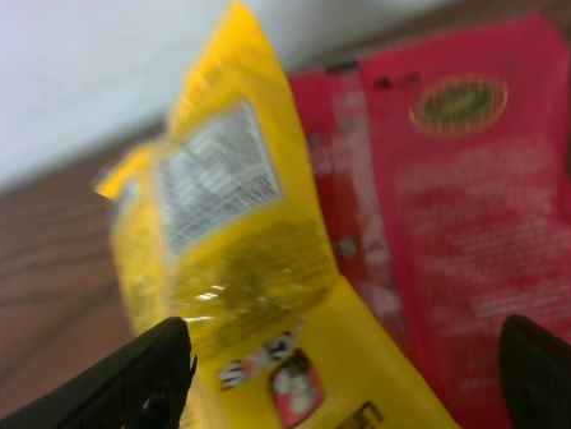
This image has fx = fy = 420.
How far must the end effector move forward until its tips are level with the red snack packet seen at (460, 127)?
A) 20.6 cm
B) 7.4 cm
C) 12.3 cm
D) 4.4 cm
D
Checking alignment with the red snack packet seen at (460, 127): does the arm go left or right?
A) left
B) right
B
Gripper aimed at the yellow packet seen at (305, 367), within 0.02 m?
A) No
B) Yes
B
